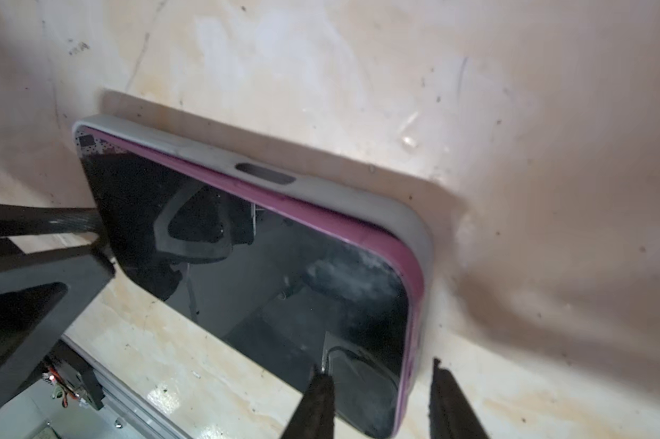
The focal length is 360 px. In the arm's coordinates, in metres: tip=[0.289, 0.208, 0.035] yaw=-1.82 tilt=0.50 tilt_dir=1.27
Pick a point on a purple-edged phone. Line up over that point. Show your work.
Purple-edged phone: pixel (290, 277)
Where the gripper would land: (389, 380)
Gap right in the picture ≈ -0.031 m
Gap up in the picture ≈ 0.022 m
Picture right, in the arm's axes = (cos(yaw), sin(yaw)) = (cos(-1.82), sin(-1.82)) = (-0.247, -0.969)
Picture up, in the arm's axes = (-sin(yaw), cos(yaw)) = (0.969, -0.247)
Move = gap right × picture right + gap up × picture up = -0.031 × (-0.247, -0.969) + 0.022 × (0.969, -0.247) = (0.029, 0.025) m
Target = tip + move = (0.289, 0.208) + (0.029, 0.025) = (0.318, 0.233) m
Length of the move = √(0.029² + 0.025²) = 0.038 m
Already lined up (within 0.02 m)? 0.038 ≥ 0.02, so no
